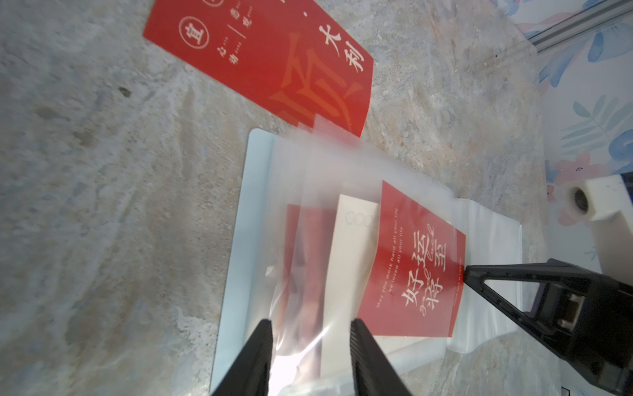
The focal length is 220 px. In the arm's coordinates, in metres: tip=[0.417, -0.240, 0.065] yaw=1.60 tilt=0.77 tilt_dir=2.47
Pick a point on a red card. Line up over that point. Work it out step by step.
Red card: pixel (273, 48)
Going straight down, the gripper lands at: (273, 298)
Offset right in the picture ≈ -0.004 m
Offset up in the picture ≈ 0.145 m
Picture right, in the arm's axes = (cos(yaw), sin(yaw)) = (cos(1.60), sin(1.60)) = (-0.029, 1.000)
Picture up, in the arm's axes = (-sin(yaw), cos(yaw)) = (-1.000, -0.029)
Move = offset right × picture right + offset up × picture up = -0.004 × (-0.029, 1.000) + 0.145 × (-1.000, -0.029) = (-0.145, -0.008) m
Target = tip + move = (0.417, -0.240) + (-0.145, -0.008) = (0.272, -0.248) m
Length of the move = √((-0.145)² + (-0.008)²) = 0.145 m
Lined up before moving (within 0.02 m)? 0.145 ≥ 0.02, so no
